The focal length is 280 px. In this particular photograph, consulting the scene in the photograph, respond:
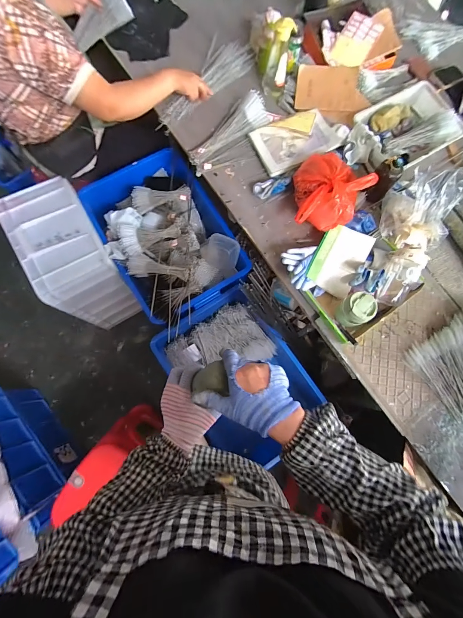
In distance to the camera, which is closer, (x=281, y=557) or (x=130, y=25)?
(x=281, y=557)

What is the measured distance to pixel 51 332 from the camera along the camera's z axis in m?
1.376

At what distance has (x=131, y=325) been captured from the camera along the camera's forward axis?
144.5 centimetres

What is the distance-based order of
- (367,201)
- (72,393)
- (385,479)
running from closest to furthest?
(385,479), (367,201), (72,393)

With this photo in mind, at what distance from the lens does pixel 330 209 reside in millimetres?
771

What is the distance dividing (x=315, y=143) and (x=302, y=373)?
75.6 centimetres

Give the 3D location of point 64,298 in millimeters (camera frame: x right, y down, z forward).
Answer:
(-539, -31, 926)

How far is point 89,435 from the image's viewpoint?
1278 millimetres

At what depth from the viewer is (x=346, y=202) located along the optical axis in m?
0.766

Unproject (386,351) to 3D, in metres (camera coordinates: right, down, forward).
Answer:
(0.447, 0.125, 0.790)

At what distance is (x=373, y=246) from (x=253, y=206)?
37.8 centimetres

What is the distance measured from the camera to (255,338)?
3.536 feet

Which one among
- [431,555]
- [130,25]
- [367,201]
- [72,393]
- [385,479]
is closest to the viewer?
[431,555]

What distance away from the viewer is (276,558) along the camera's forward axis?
0.799ft

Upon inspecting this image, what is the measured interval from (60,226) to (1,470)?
0.775 metres

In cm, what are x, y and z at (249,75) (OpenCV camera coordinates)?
(6.3, -78.6, 98.7)

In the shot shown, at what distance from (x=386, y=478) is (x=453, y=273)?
75.9 centimetres

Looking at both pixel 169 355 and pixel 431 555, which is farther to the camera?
pixel 169 355

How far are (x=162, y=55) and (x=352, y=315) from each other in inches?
42.19

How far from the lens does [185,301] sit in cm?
96.7

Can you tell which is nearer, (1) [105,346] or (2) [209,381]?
(2) [209,381]

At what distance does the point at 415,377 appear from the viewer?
2.529ft

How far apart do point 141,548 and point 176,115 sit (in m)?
1.085
